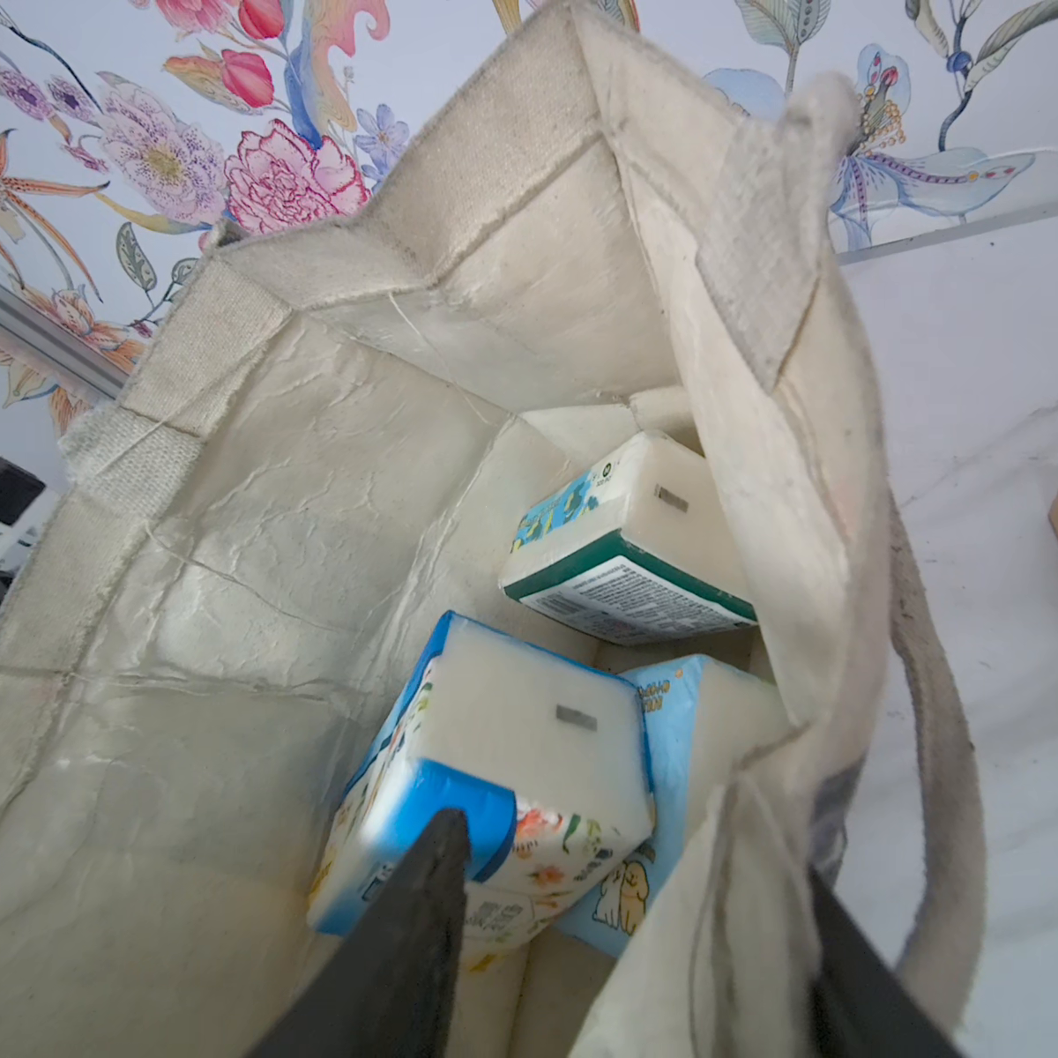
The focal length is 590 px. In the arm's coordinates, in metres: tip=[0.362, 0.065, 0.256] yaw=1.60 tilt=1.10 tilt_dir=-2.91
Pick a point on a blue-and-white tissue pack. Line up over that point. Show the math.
Blue-and-white tissue pack: at (509, 736)
Where the gripper would land: (794, 910)
Gap right in the picture ≈ -0.067 m
Gap up in the picture ≈ 0.041 m
Picture right, in the arm's axes = (cos(yaw), sin(yaw)) = (cos(1.60), sin(1.60)) = (-0.029, 1.000)
Picture up, in the arm's axes = (-sin(yaw), cos(yaw)) = (-1.000, -0.029)
Move = gap right × picture right + gap up × picture up = -0.067 × (-0.029, 1.000) + 0.041 × (-1.000, -0.029) = (-0.039, -0.068) m
Goal = tip + move = (0.362, 0.065) + (-0.039, -0.068) = (0.323, -0.003) m
Distance to move = √((-0.039)² + (-0.068)²) = 0.078 m
Already lined up (within 0.02 m)? 0.078 ≥ 0.02, so no
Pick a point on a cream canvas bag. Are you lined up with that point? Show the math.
Cream canvas bag: at (579, 284)
Where the gripper would land: (794, 910)
Gap right in the picture ≈ -0.011 m
Gap up in the picture ≈ 0.147 m
Picture right, in the arm's axes = (cos(yaw), sin(yaw)) = (cos(1.60), sin(1.60)) = (-0.029, 1.000)
Picture up, in the arm's axes = (-sin(yaw), cos(yaw)) = (-1.000, -0.029)
Move = gap right × picture right + gap up × picture up = -0.011 × (-0.029, 1.000) + 0.147 × (-1.000, -0.029) = (-0.147, -0.015) m
Goal = tip + move = (0.362, 0.065) + (-0.147, -0.015) = (0.215, 0.050) m
Distance to move = √((-0.147)² + (-0.015)²) = 0.148 m
Lined up (within 0.02 m)? 0.148 ≥ 0.02, so no
